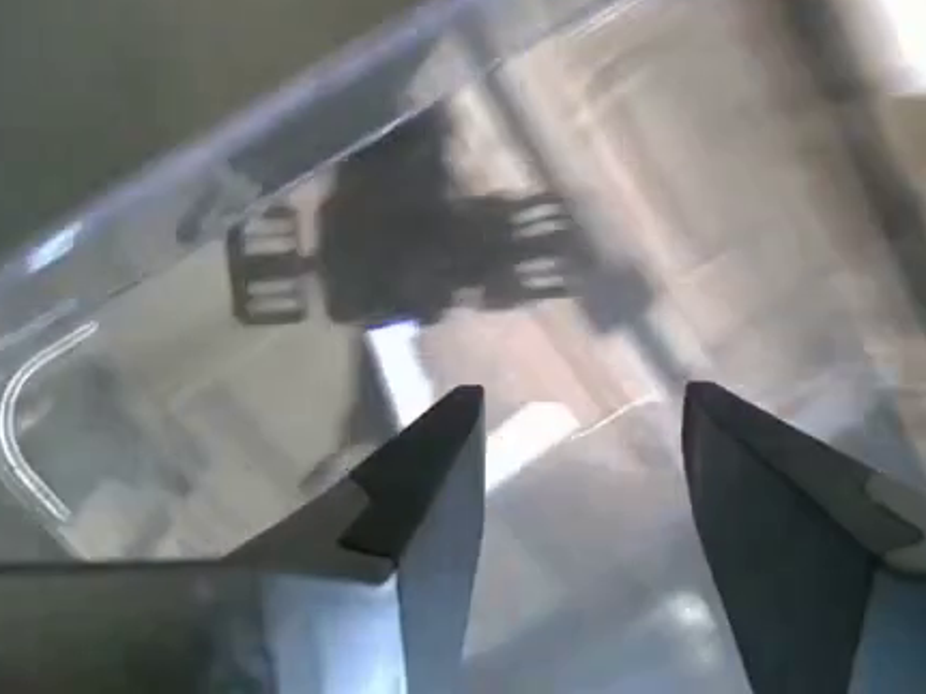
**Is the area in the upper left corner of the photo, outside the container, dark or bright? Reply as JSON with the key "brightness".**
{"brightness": "dark"}

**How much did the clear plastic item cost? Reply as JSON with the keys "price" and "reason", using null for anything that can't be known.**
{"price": null, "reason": "The photo doesn't show what it cost, so I can't tell."}

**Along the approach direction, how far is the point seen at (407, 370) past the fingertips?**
9 cm

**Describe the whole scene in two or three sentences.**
Two dark, pointed gripper fingers reach in from the bottom of the photo, over what looks like a clear plastic container with shiny edges. Beyond them is a blurry dark shape with lighter slots at its ends, which may be a shadow or a reflection. The rest of the view is pale, hazy and full of glare.

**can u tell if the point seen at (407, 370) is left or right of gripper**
left

